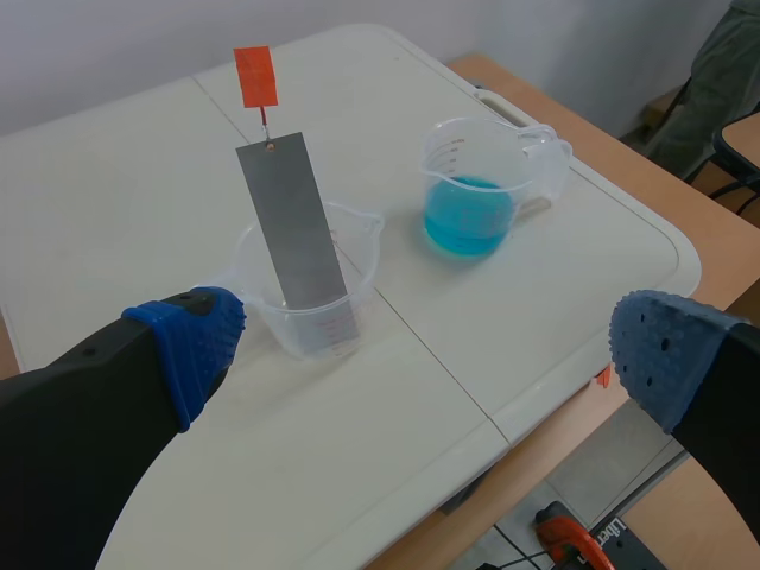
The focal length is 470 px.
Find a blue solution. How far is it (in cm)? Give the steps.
Pixel: (468, 222)
Endpoints: (426, 212), (510, 228)
Span in the image = √((510 − 426)² + (228 − 212)²) = 86 px
True span ≈ 7.2 cm
Distance = focal length × true span / span in the image = 470 × 7.2 / 86 = 39.3 cm
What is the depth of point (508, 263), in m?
0.411
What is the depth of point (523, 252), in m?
0.419
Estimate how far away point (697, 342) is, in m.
0.083
